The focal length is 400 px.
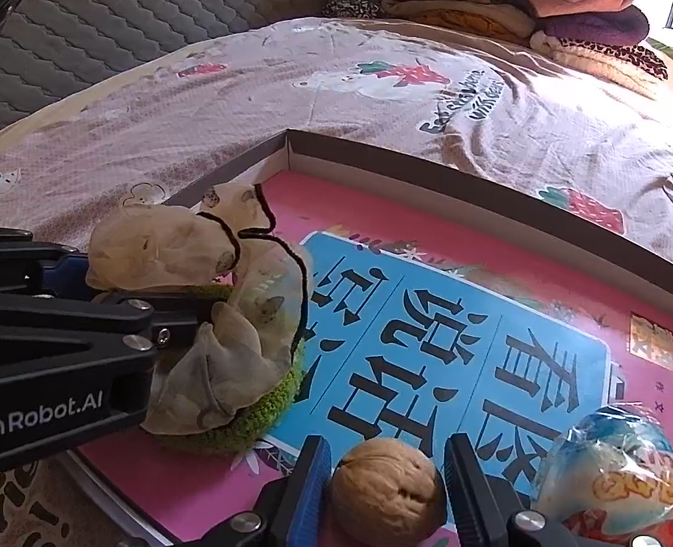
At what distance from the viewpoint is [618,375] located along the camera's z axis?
14.4 cm

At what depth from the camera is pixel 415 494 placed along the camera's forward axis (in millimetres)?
90

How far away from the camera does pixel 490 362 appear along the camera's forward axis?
0.498 feet

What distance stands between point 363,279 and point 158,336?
0.352 ft

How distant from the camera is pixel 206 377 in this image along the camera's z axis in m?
0.102

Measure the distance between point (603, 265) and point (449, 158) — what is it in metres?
0.144

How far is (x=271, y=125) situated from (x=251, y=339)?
26.0 cm

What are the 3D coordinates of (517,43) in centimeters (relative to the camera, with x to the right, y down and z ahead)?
(44.9, -64.9, 86.4)

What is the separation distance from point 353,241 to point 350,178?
0.058 meters

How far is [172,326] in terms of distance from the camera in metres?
0.107

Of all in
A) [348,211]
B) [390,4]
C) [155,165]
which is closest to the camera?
[348,211]

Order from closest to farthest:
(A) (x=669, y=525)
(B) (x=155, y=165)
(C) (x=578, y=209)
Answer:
(A) (x=669, y=525)
(C) (x=578, y=209)
(B) (x=155, y=165)

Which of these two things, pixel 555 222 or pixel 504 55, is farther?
pixel 504 55

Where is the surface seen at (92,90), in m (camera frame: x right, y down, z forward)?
(-0.397, -0.311, 0.507)

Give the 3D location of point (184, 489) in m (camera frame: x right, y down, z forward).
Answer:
(-0.055, 0.070, 0.114)

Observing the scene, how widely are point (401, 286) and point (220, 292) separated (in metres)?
0.092

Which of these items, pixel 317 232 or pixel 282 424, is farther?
pixel 317 232

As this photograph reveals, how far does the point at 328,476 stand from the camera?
112 mm

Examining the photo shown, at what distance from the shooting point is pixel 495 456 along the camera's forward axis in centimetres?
12.1

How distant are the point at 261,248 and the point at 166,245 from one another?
3.1 cm

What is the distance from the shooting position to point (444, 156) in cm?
29.1

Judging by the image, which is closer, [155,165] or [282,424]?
[282,424]

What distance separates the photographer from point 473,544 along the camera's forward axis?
0.214 ft
